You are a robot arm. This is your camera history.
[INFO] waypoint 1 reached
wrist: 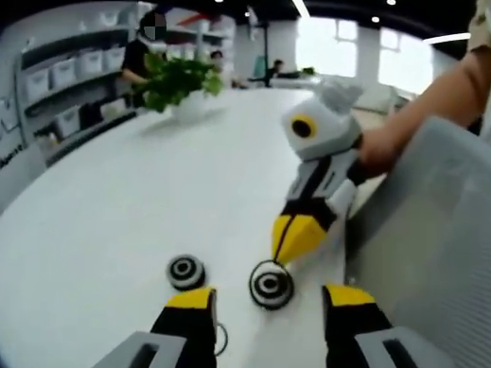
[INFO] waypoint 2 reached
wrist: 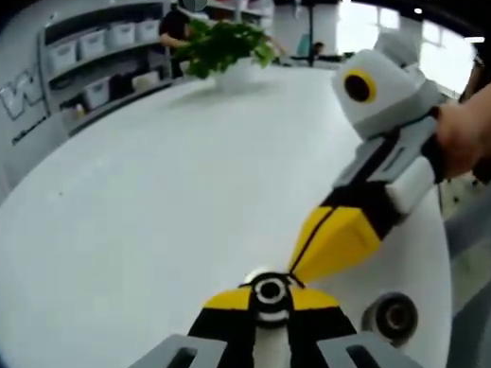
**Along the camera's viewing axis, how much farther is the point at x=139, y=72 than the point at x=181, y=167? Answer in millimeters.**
1846 mm.

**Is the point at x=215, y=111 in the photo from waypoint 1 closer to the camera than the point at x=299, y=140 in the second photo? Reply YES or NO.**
NO.

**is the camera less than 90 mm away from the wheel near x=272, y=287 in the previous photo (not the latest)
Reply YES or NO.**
NO.

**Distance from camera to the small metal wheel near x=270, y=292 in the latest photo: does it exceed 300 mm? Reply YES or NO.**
NO.

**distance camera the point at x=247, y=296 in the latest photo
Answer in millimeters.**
93 mm.

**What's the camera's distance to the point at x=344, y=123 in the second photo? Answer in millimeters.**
382 mm.

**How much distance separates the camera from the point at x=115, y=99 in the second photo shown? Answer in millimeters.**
1600 mm.

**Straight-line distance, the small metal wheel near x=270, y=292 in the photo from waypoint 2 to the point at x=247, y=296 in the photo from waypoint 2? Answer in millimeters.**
36 mm.

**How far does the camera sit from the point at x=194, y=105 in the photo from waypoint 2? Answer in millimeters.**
581 mm.

